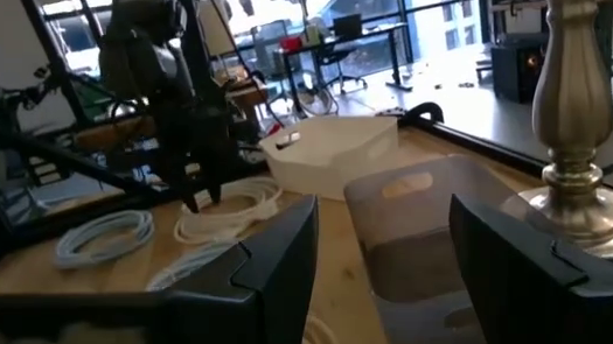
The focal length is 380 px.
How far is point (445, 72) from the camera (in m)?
4.499
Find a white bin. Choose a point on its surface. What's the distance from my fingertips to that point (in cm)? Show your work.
Where the fingertips would meet: at (394, 214), depth ≈ 10.9 cm
White bin: at (356, 149), depth ≈ 50.4 cm
Ahead = object depth − fingertip depth = 50.4 − 10.9 = 39.5 cm
Right of the fingertips ≈ -1.1 cm
Down from the fingertips ≈ -1.8 cm
Total distance = √(ahead² + right² + down²) = √(39.5² + (-1.1)² + (-1.8)²) = 39.6 cm
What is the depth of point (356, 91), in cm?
445.0
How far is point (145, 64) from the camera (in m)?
0.389
